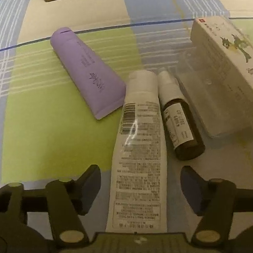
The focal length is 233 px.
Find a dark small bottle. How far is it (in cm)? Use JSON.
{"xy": [182, 129], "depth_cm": 17.8}
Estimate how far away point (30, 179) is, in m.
0.18
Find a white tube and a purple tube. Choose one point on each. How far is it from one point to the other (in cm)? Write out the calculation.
White tube: pixel (138, 162), depth ≈ 17.8 cm
Purple tube: pixel (89, 76), depth ≈ 21.5 cm
Offset across the image ≈ 8.7 cm
Depth offset = 21.5 - 17.8 = 3.7 cm
Distance = √(offset across the image² + depth offset²) = √(8.7² + 3.7²) = 9.5 cm
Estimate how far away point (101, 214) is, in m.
0.17
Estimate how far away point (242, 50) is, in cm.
18.1
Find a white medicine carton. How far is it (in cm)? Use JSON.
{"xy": [249, 72], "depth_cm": 16.7}
